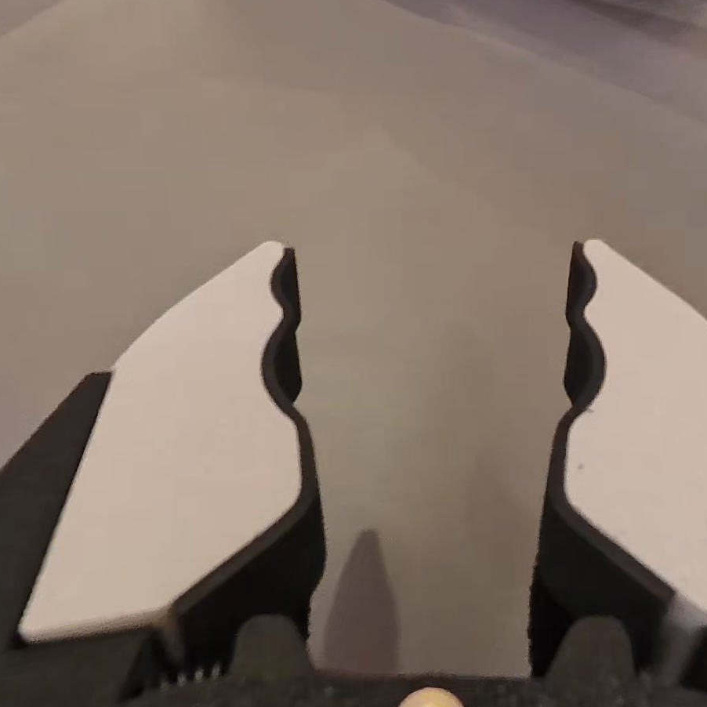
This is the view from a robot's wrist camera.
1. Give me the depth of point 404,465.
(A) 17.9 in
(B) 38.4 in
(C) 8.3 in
(C) 8.3 in
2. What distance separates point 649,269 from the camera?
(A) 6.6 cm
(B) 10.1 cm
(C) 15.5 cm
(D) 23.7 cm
(D) 23.7 cm
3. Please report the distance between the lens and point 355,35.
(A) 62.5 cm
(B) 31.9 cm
(B) 31.9 cm
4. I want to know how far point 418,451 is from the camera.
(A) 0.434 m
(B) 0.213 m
(B) 0.213 m
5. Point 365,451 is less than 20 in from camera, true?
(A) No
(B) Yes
(B) Yes
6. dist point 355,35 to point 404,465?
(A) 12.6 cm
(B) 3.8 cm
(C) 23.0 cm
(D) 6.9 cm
(C) 23.0 cm
